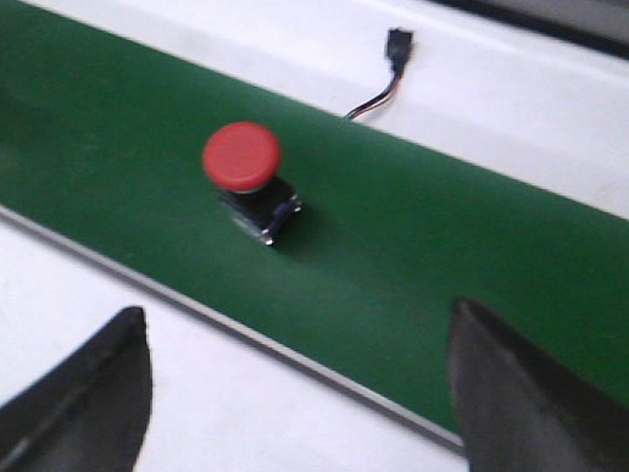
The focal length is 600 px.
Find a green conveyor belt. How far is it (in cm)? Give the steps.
Position in the image: (83, 127)
Edge pixels: (253, 327), (329, 114)
Size in pixels = √((329 - 253)² + (327 - 114)²) = 226 px
Real size ≈ 14.0 cm
Distance = focal length × real size / size in pixels = 600 × 14.0 / 226 = 37.2 cm
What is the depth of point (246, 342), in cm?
39.1
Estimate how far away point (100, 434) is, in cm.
8.6
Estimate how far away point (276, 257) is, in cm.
34.1
